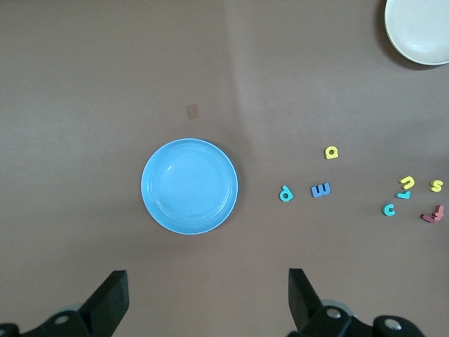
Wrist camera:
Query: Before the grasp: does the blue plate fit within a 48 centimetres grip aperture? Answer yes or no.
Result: yes
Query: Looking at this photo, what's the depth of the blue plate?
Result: Maybe 57.2 centimetres.
